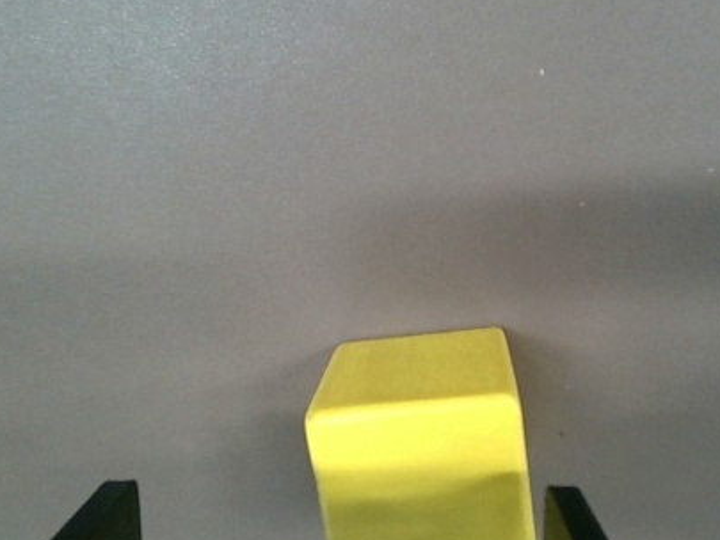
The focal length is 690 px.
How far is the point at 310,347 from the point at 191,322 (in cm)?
3.6

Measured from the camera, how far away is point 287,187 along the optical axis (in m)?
0.194

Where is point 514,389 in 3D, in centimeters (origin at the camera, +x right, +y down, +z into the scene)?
(3.3, 2.6, 14.8)

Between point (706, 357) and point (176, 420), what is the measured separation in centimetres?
15.7

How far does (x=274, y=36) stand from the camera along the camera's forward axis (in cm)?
18.5

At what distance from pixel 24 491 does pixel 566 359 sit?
17.8cm

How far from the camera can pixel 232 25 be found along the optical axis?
186 millimetres

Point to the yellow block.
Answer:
(425, 466)

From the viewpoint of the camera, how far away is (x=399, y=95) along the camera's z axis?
0.184 m

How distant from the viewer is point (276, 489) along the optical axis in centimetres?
21.7

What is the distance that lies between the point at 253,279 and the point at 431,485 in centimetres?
8.2

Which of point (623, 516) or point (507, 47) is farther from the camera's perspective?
point (623, 516)

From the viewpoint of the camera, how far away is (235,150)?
19.3 centimetres

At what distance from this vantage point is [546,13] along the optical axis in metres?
0.174

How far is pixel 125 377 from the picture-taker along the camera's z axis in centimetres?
21.5

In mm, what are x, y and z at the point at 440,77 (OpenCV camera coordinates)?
(21, -51, 181)

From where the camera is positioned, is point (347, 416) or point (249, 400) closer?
point (347, 416)

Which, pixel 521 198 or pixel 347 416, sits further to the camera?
pixel 521 198
